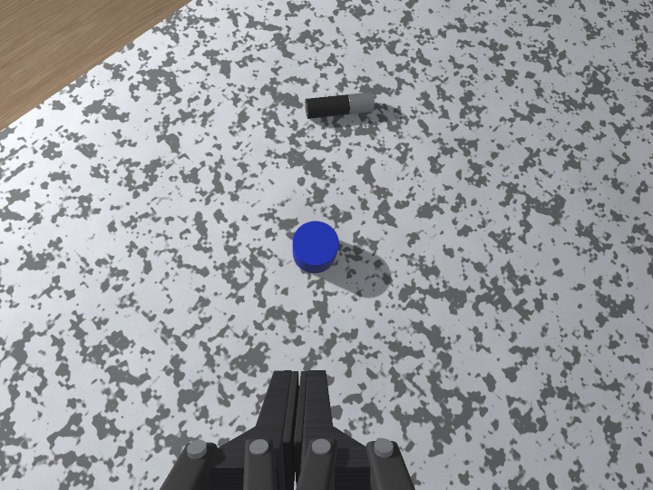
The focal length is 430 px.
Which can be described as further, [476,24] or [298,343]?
[476,24]

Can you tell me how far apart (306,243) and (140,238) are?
0.11m

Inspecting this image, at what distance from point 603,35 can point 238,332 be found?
1.269 feet

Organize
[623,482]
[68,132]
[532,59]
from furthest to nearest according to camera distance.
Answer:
[532,59] > [68,132] > [623,482]

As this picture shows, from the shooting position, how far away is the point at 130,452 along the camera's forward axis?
248mm

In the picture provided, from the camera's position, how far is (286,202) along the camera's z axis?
0.30m

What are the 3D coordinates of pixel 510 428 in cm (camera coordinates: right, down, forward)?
(11.4, 11.4, 26.6)

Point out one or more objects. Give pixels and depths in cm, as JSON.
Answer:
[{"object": "battery", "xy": [339, 105], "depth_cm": 31.4}, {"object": "cylinder", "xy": [315, 247], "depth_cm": 27.1}]

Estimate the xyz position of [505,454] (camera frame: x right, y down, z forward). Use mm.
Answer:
(109, 127, 261)

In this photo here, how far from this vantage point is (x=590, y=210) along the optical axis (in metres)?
0.32

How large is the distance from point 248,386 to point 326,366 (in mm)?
49

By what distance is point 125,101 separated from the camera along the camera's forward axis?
0.32 meters

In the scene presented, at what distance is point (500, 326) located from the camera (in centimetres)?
28.5

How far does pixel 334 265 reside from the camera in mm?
290

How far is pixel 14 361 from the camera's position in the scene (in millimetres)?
259

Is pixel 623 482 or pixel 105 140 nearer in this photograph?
pixel 623 482

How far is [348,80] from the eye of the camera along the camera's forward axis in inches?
13.25
